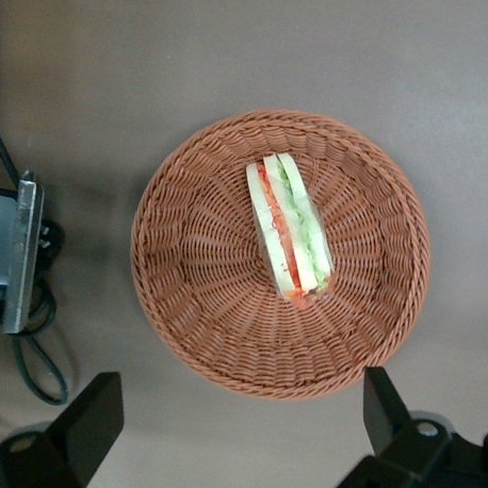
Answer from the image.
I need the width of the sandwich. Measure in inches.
2.1 inches
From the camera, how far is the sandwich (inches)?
14.0 inches
